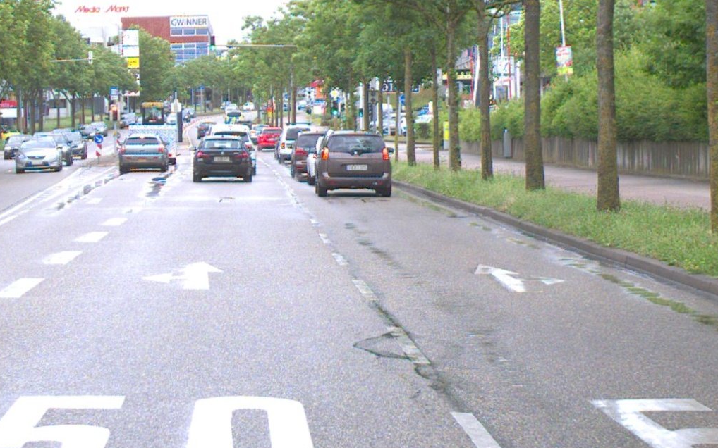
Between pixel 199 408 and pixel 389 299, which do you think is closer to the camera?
pixel 199 408

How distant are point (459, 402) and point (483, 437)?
1453 mm

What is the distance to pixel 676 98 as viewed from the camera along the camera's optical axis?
205 ft

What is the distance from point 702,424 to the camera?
503 inches

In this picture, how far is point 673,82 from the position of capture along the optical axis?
63.8 m

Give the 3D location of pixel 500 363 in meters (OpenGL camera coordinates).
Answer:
(0.94, -0.92, -16.13)

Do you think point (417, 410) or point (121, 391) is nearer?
point (417, 410)

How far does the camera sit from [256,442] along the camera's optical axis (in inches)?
462

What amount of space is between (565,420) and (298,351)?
13.0 ft

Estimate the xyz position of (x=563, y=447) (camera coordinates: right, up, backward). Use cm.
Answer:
(101, -109, -1196)

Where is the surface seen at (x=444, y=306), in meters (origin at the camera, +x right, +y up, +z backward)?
(0.75, -0.72, -21.37)

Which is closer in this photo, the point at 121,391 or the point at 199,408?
the point at 199,408

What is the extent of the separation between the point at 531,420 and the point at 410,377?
2.02m

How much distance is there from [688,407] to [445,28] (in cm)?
5495

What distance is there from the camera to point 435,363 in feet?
52.6

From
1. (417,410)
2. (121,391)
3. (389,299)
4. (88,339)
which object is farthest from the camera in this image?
(389,299)

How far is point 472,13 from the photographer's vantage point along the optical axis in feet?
201

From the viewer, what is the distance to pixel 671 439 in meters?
12.1

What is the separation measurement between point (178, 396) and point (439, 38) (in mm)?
57823

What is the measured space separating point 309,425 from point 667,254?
15394 millimetres

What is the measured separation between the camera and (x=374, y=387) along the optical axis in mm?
14322

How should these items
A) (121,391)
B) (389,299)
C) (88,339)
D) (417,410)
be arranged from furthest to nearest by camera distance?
(389,299), (88,339), (121,391), (417,410)

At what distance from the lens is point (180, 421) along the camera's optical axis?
1252cm
